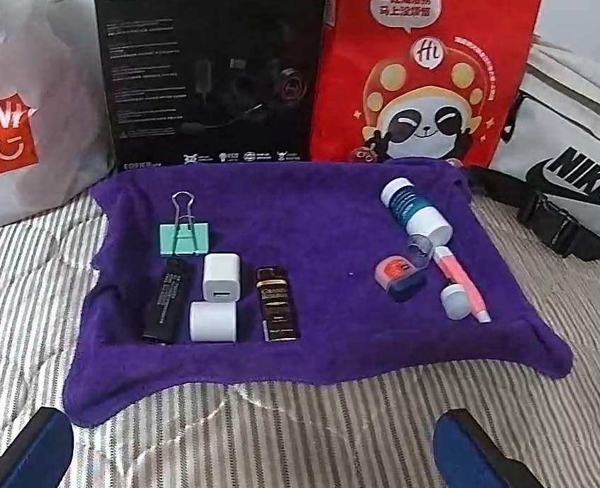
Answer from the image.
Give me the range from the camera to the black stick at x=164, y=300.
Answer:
31.4 cm.
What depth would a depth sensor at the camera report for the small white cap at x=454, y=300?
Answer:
34.0 cm.
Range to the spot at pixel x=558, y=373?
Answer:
31.5 cm.
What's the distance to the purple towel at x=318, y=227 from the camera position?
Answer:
41.1 cm.
